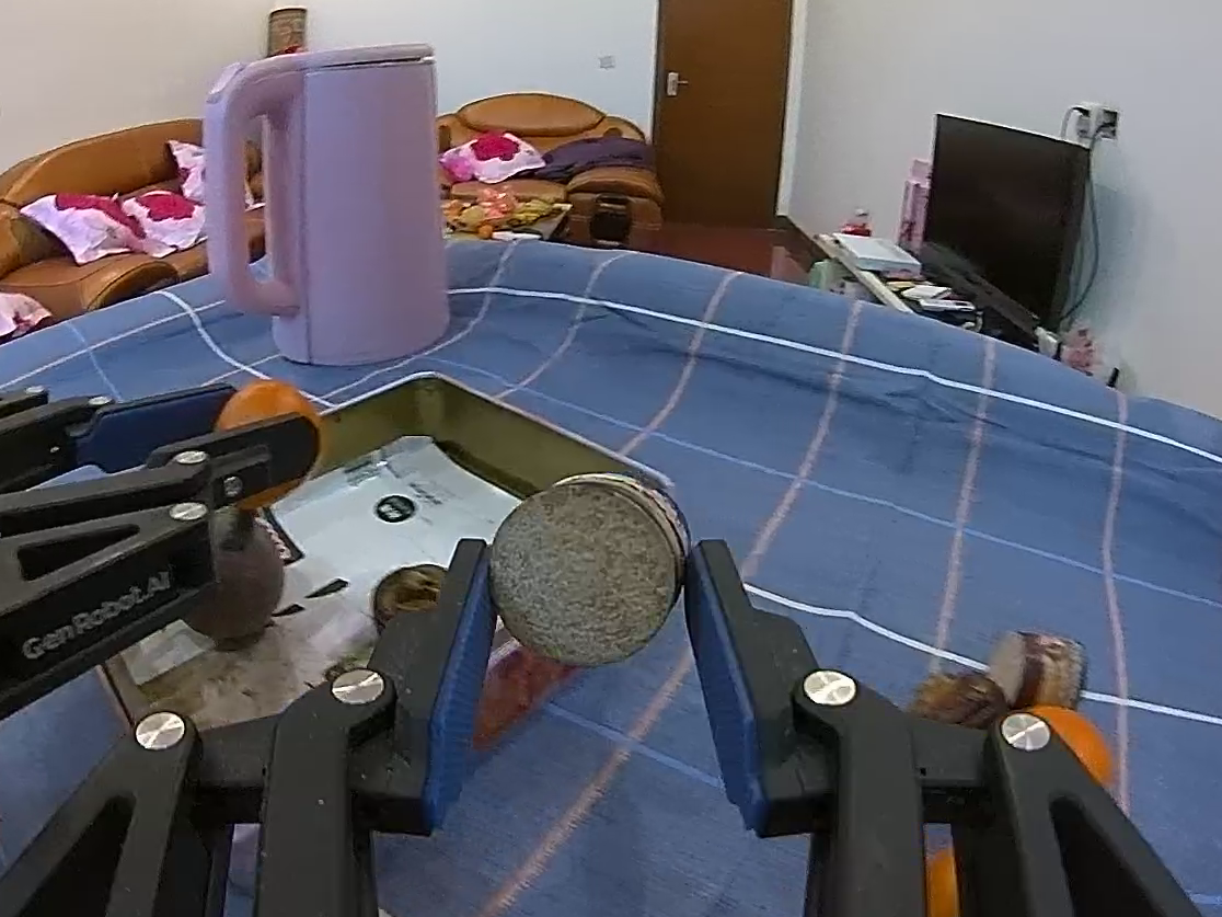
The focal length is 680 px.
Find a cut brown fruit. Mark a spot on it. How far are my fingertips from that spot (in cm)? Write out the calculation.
Where the fingertips would meet: pixel (591, 569), depth ≈ 12.9 cm
Cut brown fruit: pixel (587, 586), depth ≈ 10.9 cm
Forward = object depth - fingertip depth = 10.9 - 12.9 = -2.0 cm
Right of the fingertips ≈ -0.1 cm
Down from the fingertips ≈ -0.3 cm
Total distance = √(forward² + right² + down²) = √((-2.0)² + (-0.1)² + (-0.3)²) = 2.0 cm
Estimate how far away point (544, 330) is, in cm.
47.0
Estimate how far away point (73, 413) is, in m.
0.147
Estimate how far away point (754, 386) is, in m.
0.389
